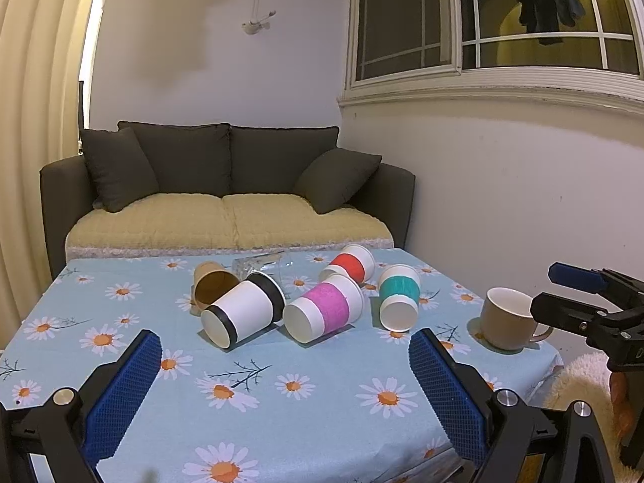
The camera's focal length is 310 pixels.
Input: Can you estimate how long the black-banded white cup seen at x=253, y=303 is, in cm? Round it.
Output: 11 centimeters
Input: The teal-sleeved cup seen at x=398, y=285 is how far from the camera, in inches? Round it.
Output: 17 inches
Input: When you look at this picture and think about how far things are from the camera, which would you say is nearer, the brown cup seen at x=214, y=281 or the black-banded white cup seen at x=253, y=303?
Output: the black-banded white cup
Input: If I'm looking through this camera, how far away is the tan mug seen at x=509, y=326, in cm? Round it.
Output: 34 centimeters
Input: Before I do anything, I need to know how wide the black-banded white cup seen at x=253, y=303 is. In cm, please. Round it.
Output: 6 centimeters
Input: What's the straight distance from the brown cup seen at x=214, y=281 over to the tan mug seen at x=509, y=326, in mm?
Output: 423 millimeters
